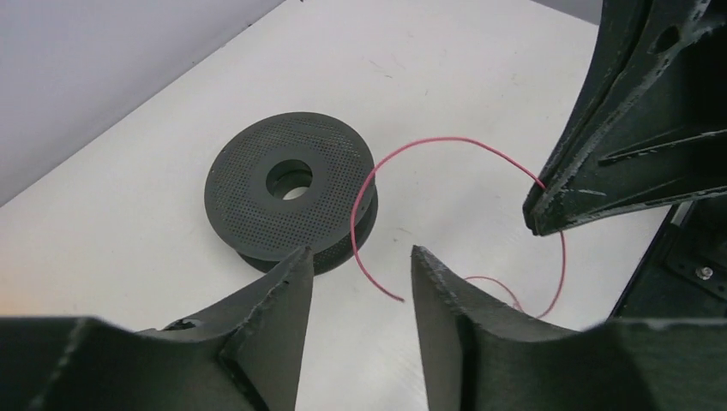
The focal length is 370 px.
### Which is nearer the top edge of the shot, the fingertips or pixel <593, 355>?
the fingertips

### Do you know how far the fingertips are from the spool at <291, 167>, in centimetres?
33.2

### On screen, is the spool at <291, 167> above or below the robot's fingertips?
above

